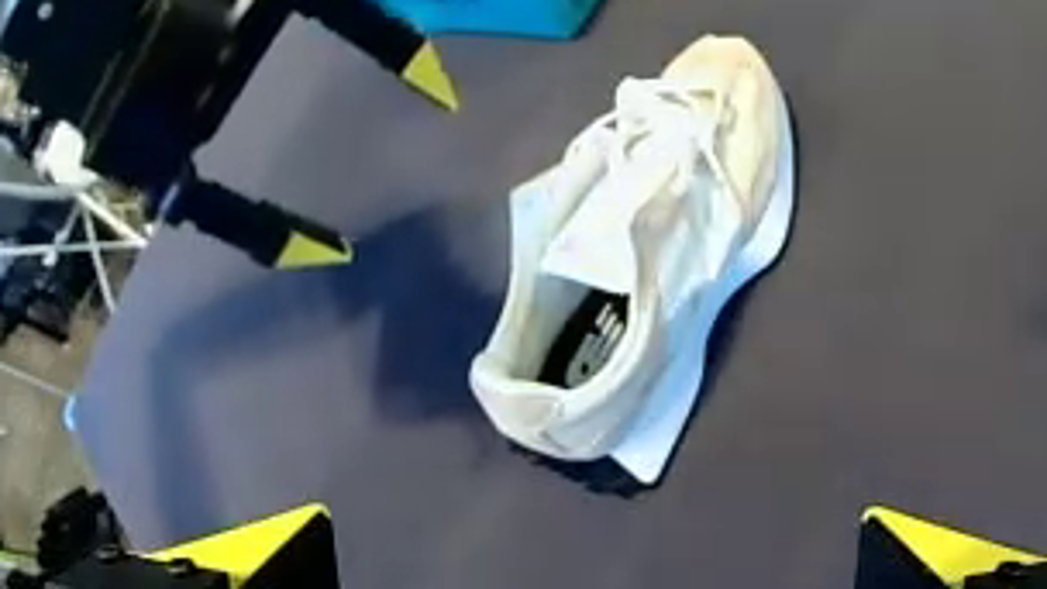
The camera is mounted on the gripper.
width of the shoe at x=638, y=256? Measure in mm. approx. 132 mm
